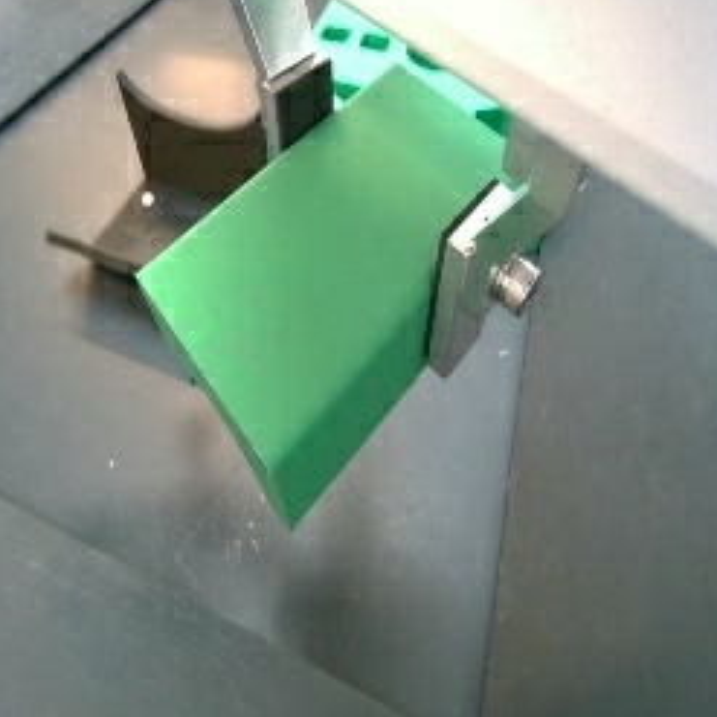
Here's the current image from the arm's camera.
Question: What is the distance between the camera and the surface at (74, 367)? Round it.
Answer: about 12 in

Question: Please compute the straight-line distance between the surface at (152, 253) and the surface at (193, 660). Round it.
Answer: about 9 in

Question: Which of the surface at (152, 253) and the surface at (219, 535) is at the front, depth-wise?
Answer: the surface at (219, 535)

